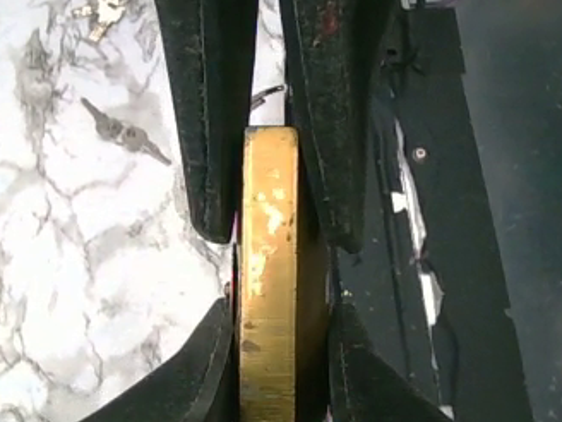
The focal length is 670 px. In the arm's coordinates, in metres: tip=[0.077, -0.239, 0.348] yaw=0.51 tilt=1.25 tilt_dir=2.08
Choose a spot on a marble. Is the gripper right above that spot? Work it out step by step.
Marble: pixel (57, 277)
Spot straight below the gripper: (289, 319)
Gap right in the picture ~ -0.187 m
Gap up in the picture ~ 0.115 m
Picture right, in the arm's axes = (cos(yaw), sin(yaw)) = (cos(0.51), sin(0.51)) = (0.873, 0.488)
Picture up, in the arm's axes = (-sin(yaw), cos(yaw)) = (-0.488, 0.873)
Move = gap right * picture right + gap up * picture up = -0.187 * (0.873, 0.488) + 0.115 * (-0.488, 0.873) = (-0.219, 0.009) m
New position = tip + move = (0.077, -0.239) + (-0.219, 0.009) = (-0.142, -0.230) m
Length of the move = sqrt((-0.219)**2 + 0.009**2) = 0.219 m
Lined up (within 0.02 m)? 0.219 >= 0.02, so no
